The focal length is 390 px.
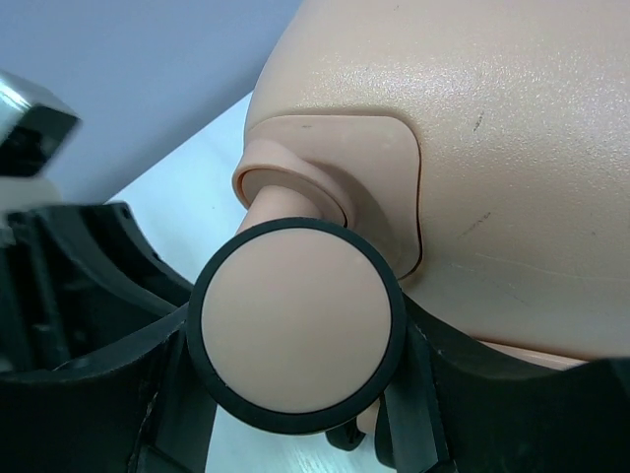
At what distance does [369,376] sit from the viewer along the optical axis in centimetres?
8.8

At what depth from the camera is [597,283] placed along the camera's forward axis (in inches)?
4.07

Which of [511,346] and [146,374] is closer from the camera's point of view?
[146,374]

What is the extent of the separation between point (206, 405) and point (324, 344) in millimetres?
45

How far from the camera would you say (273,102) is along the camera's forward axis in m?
0.127

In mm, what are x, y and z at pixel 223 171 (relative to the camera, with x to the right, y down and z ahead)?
(-116, -84, 485)

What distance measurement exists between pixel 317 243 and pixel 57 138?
0.582 feet

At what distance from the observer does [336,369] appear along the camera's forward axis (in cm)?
8.8

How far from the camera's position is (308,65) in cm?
12.3

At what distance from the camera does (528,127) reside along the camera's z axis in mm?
95

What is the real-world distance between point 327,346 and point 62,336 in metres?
0.138

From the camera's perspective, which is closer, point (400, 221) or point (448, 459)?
point (448, 459)

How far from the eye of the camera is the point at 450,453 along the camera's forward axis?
6.9 cm

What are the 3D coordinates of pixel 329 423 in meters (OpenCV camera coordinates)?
(0.003, 0.041, 0.086)

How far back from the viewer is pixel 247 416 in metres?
0.086

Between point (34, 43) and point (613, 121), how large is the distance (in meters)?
0.537

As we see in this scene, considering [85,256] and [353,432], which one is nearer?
[85,256]

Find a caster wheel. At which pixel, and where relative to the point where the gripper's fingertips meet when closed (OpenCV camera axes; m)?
(295, 325), offset (0.000, 0.001, -0.058)
